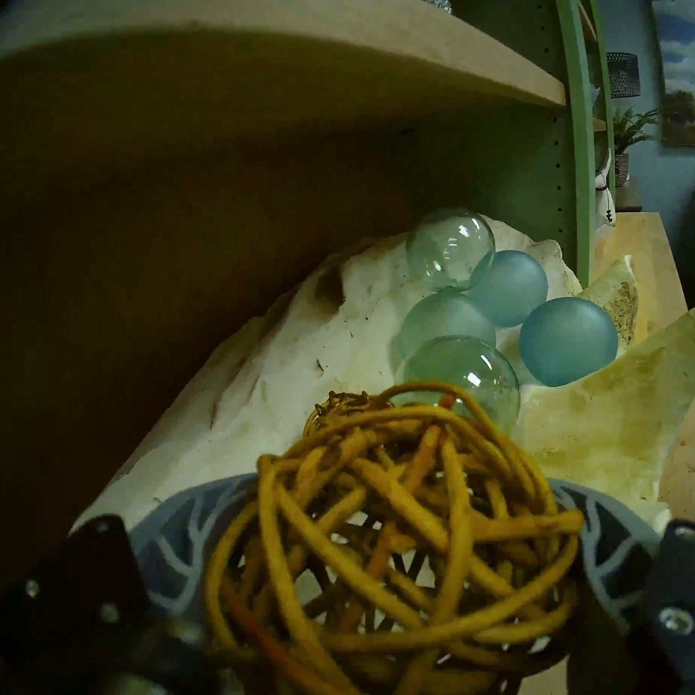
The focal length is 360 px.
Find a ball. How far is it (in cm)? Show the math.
Position in the image: (567, 337)
Opposite edges: (522, 360), (609, 317)
Apparent size = √((609 - 522)² + (360 - 317)²) = 97 px
Real size ≈ 8.4 cm
Distance from the camera = focal length × real size / apparent size = 360 × 8.4 / 97 = 31.2 cm
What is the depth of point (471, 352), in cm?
28.4
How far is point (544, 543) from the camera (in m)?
0.074
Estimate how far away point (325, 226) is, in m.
0.468
